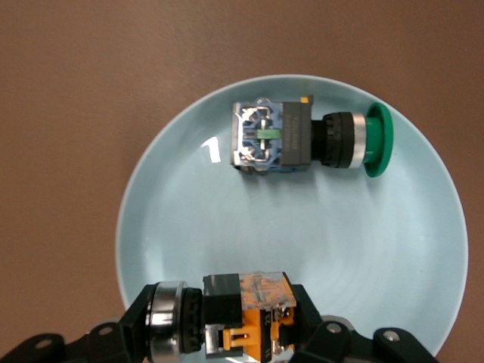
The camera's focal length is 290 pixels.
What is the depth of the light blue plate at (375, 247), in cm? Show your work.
Actual size ≈ 17.7 cm
Opposite edges: (131, 177), (465, 229)
Apparent size = sqrt((465 - 131)^2 + (229 - 177)^2) = 338 px
Distance from the camera = focal length * actual size / apparent size = 290 * 17.7 / 338 = 15.2 cm
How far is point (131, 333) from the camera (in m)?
0.12
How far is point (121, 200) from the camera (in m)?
0.18
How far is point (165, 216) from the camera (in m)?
0.17
